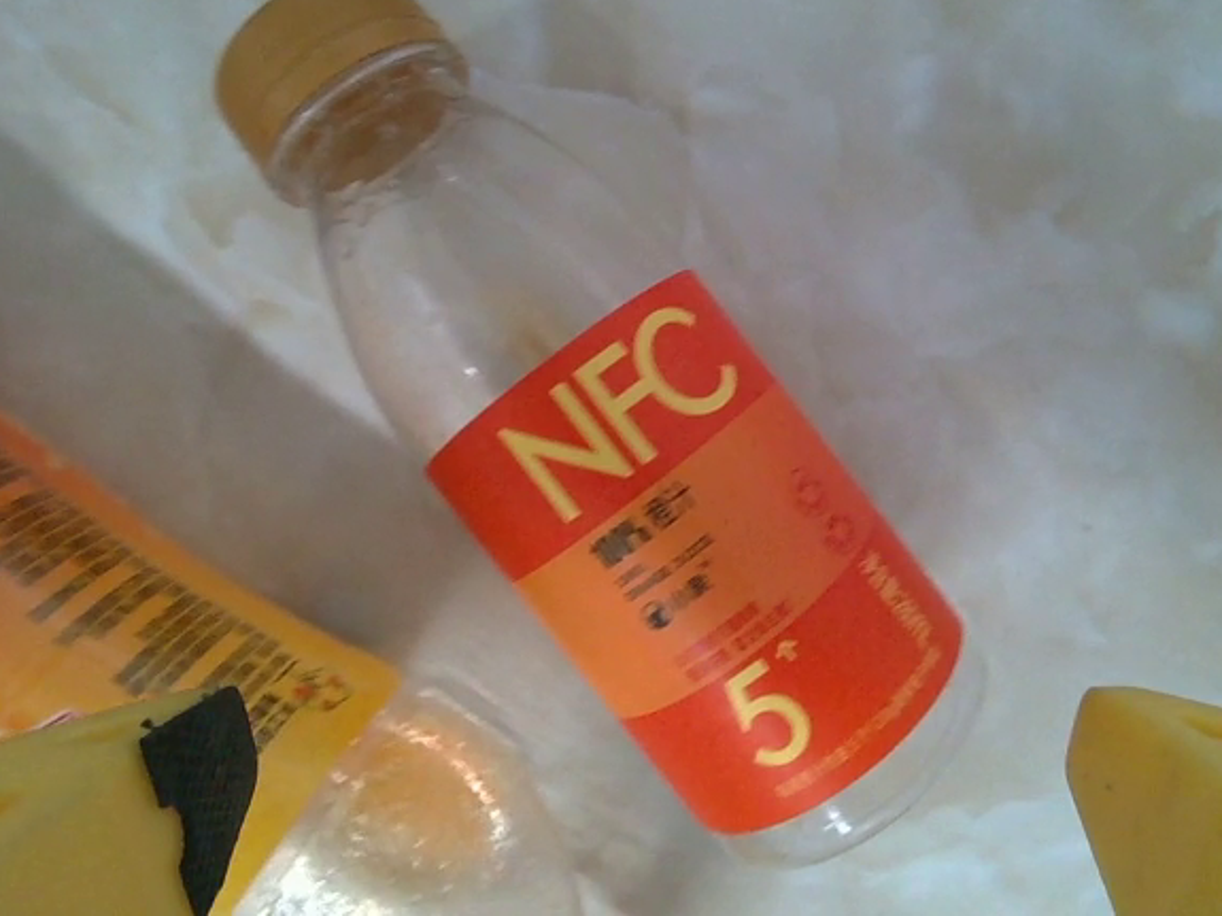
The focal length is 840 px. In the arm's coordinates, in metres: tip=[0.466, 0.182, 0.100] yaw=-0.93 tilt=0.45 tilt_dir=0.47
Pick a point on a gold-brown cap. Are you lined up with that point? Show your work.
Gold-brown cap: pixel (332, 22)
Spot straight below the gripper: (645, 658)
Offset right in the image ≈ -0.047 m
Offset up in the image ≈ 0.097 m
Image right, in the arm's axes = (cos(yaw), sin(yaw)) = (cos(-0.93), sin(-0.93)) = (0.598, -0.802)
Image up, in the arm's axes = (-sin(yaw), cos(yaw)) = (0.802, 0.598)
Move = offset right × image right + offset up × image up = -0.047 × (0.598, -0.802) + 0.097 × (0.802, 0.598) = (0.050, 0.096) m
New position = tip + move = (0.466, 0.182) + (0.050, 0.096) = (0.516, 0.278) m
Distance to move = √(0.050² + 0.096²) = 0.108 m
Lined up (within 0.02 m)? 0.108 ≥ 0.02, so no
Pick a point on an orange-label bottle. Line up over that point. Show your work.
Orange-label bottle: pixel (653, 492)
Spot straight below the gripper: (645, 658)
Offset right in the image ≈ 0.001 m
Offset up in the image ≈ 0.025 m
Image right, in the arm's axes = (cos(yaw), sin(yaw)) = (cos(-0.93), sin(-0.93)) = (0.598, -0.802)
Image up, in the arm's axes = (-sin(yaw), cos(yaw)) = (0.802, 0.598)
Move = offset right × image right + offset up × image up = 0.001 × (0.598, -0.802) + 0.025 × (0.802, 0.598) = (0.021, 0.014) m
New position = tip + move = (0.466, 0.182) + (0.021, 0.014) = (0.487, 0.196) m
Distance to move = √(0.021² + 0.014²) = 0.025 m
Lined up before the move (within 0.02 m)? 0.025 ≥ 0.02, so no
